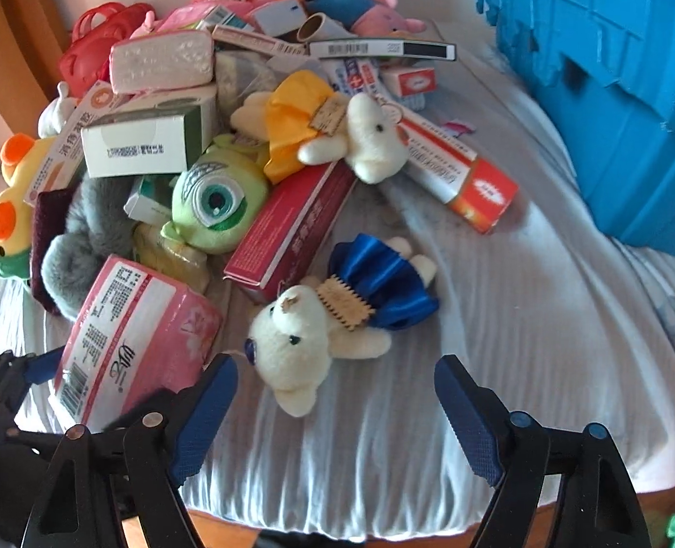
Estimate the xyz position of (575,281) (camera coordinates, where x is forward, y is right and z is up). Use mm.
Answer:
(157, 162, -5)

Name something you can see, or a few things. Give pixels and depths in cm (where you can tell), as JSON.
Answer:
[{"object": "green one-eyed plush", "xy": [215, 201], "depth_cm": 16.0}, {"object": "yellow-dressed bear", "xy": [341, 135], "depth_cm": 16.0}, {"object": "dark red box", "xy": [292, 226], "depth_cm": 15.7}, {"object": "white cloth", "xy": [511, 333], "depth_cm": 15.3}, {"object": "blue crate", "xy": [633, 90]}, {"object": "blue dress", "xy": [394, 291], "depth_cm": 14.1}]

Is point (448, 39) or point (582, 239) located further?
point (448, 39)

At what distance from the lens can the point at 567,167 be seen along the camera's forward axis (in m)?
0.21

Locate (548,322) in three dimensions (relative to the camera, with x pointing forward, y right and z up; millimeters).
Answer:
(151, 132, -30)

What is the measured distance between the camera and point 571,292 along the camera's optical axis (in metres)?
0.15

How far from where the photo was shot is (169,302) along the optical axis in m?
0.14

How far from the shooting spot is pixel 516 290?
0.543 ft

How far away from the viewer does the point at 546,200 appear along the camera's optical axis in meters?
0.20

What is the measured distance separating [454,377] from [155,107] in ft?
0.69

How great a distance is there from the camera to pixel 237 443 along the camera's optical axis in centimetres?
14.2

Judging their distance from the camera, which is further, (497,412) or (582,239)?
(582,239)

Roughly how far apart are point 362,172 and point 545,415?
6.96 inches

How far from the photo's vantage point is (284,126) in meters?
0.15

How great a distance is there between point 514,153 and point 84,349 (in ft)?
1.19

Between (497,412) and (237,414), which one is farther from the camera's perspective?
(237,414)

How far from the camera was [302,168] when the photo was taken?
176mm

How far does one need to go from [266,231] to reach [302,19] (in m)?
0.35
